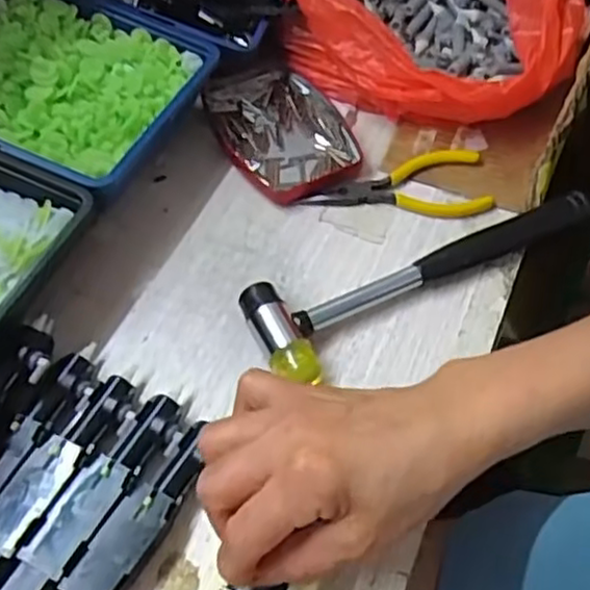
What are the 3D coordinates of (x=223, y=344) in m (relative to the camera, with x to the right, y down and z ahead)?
(-0.040, 0.027, 0.410)

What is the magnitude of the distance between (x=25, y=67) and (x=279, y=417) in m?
0.297

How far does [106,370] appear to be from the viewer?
403 mm

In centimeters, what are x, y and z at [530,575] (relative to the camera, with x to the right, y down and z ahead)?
(14.2, 16.8, 43.3)

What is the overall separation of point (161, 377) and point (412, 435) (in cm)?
16.3

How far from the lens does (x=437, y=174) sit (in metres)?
0.477

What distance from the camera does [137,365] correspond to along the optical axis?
0.401m

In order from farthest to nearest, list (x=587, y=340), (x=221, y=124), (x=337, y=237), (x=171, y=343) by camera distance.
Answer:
(x=221, y=124) > (x=337, y=237) > (x=171, y=343) > (x=587, y=340)

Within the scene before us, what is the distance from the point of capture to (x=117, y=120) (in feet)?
1.487

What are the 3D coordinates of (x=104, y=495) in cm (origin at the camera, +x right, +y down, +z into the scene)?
(-8.6, 9.1, 34.5)

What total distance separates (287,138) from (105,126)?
12.3cm

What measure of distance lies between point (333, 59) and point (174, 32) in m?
0.110

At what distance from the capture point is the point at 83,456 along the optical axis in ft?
1.170

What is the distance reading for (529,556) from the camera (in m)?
0.443

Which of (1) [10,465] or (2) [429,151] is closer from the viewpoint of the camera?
(1) [10,465]

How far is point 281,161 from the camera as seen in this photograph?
1.607ft

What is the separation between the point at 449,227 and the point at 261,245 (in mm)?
120

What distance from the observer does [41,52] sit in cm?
45.6

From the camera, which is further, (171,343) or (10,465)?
(171,343)

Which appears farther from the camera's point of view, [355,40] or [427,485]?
[355,40]

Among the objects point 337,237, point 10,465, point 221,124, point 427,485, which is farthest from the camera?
point 221,124

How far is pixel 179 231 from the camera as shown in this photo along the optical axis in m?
0.459

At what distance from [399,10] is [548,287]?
26.0 cm
